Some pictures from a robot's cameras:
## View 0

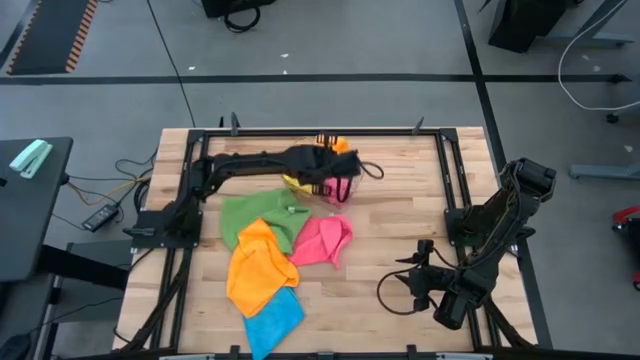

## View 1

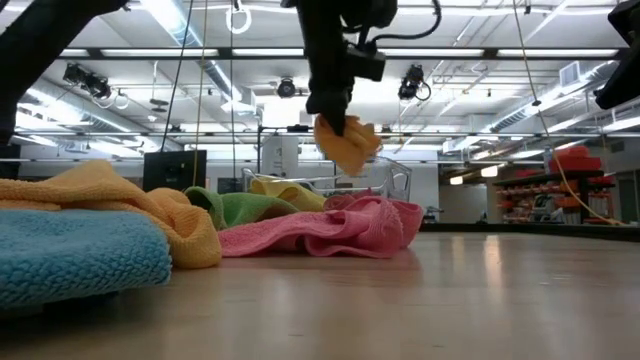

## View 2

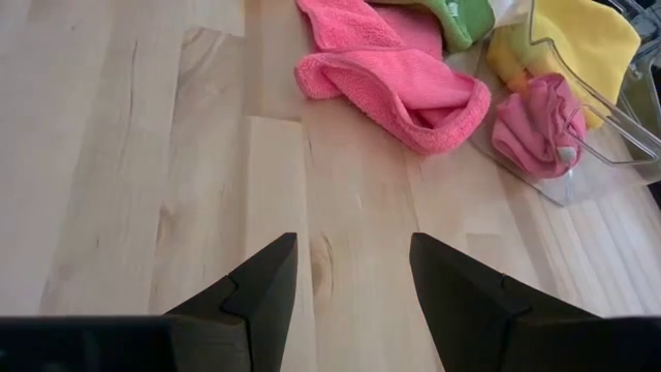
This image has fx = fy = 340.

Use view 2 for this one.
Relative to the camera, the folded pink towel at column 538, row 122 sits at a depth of 320 mm.
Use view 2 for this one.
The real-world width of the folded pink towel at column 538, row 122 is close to 85 mm.
